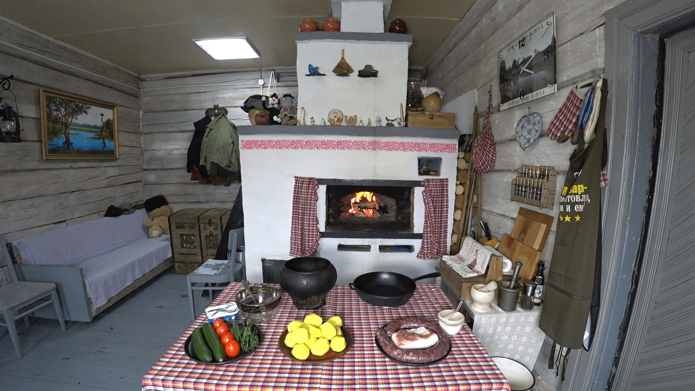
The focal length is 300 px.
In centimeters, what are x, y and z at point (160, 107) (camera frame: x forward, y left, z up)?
(476, 297, 140)

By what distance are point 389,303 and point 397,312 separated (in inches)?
4.1

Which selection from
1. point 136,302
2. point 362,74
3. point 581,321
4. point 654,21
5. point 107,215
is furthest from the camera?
point 107,215

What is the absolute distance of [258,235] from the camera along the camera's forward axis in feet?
9.77

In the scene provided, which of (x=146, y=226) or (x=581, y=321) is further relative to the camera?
(x=146, y=226)

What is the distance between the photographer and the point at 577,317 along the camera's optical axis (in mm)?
1451

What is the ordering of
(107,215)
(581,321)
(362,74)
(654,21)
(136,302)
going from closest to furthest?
(654,21)
(581,321)
(362,74)
(136,302)
(107,215)

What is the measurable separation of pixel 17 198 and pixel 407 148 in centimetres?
401

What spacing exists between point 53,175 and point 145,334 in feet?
7.32

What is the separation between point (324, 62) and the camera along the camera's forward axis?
115 inches

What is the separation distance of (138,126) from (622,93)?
5745 millimetres

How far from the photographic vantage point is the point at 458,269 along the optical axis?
2.19 meters

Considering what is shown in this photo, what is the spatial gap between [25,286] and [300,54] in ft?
11.0

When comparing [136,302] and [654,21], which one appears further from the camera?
[136,302]

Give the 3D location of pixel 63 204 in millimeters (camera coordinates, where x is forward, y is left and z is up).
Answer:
(3564, 3383, -106)

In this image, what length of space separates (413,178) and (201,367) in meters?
2.24

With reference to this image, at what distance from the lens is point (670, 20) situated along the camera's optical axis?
3.80 feet

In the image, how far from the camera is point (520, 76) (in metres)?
2.02

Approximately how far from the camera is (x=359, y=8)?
2.92 meters

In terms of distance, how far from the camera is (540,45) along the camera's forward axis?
1795 mm

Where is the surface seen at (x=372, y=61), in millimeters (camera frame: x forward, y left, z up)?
(2920, -246, 1310)

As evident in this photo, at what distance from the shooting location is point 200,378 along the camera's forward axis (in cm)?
116
